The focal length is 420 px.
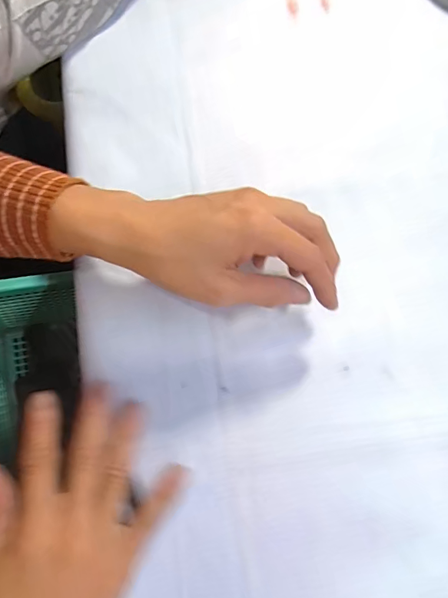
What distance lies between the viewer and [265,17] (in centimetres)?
34.8

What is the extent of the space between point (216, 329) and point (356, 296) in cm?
10.2

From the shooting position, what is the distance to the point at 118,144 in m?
0.319

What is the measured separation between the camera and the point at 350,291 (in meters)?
0.300

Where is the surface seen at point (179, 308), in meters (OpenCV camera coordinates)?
(-0.032, 0.007, 0.289)

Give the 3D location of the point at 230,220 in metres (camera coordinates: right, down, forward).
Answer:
(0.003, -0.042, 0.220)

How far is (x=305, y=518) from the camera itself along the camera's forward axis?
266mm

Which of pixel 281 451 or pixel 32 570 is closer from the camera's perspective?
pixel 32 570

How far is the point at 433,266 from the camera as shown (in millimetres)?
311

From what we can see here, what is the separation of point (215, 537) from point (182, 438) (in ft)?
0.203

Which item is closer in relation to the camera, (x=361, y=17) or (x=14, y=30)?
(x=14, y=30)

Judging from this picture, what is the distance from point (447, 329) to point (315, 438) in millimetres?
122

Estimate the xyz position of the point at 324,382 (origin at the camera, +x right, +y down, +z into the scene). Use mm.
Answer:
(67, 56, 285)

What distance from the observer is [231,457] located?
27.1 centimetres

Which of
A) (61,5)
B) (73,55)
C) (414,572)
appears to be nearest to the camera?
(414,572)

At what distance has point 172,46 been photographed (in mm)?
339

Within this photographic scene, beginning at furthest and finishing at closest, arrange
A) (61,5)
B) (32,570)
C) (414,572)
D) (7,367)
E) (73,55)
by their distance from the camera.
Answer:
(7,367)
(73,55)
(61,5)
(414,572)
(32,570)

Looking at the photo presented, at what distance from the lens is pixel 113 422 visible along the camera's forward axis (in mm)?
258

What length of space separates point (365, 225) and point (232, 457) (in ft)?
0.622

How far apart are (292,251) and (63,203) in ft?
0.434

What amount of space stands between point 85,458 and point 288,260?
166mm

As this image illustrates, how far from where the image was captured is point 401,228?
315mm

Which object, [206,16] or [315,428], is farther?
[206,16]
